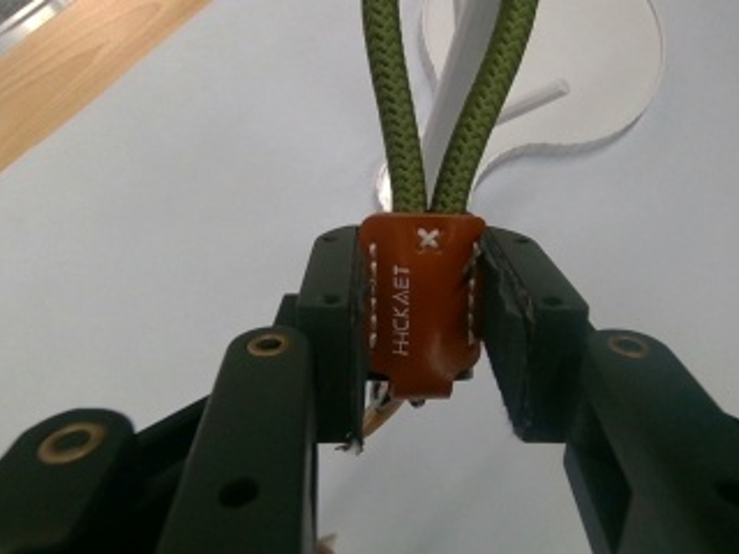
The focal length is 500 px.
[request] How far off is the spot at pixel (x=624, y=476) from whoever took this picture?
[reply] Approx. 6.5 centimeters.
[request] Camera-to-spot at pixel (x=488, y=416) range?
[reply] Approx. 29.2 centimeters.
[request] i need the depth for the spot at pixel (x=356, y=527)
[reply] Approx. 27.7 centimeters.
[request] At what distance from the camera does the spot at pixel (x=682, y=102) appear?
[reply] Approx. 34.0 centimeters.
[request] How far is the spot at pixel (x=326, y=356) from me, looking through this camera?
[reply] Approx. 8.1 centimeters.
